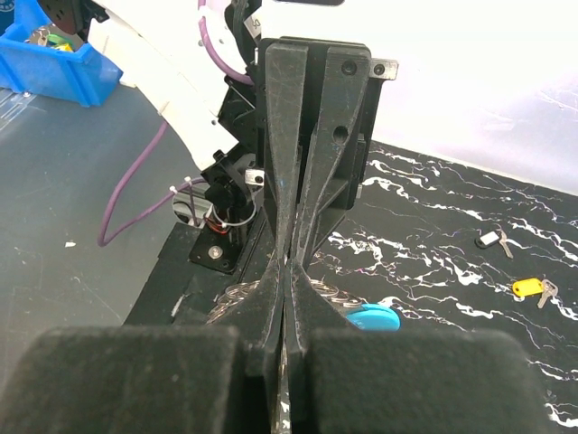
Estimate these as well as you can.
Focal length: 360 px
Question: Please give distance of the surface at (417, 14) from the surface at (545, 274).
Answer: 18 inches

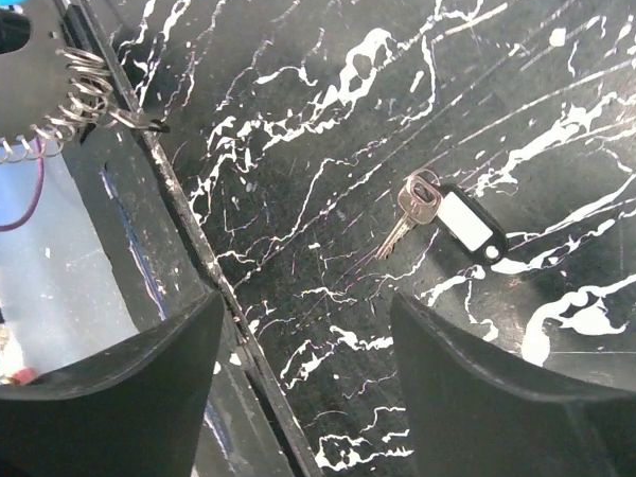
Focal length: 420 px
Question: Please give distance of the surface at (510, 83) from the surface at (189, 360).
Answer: 7 inches

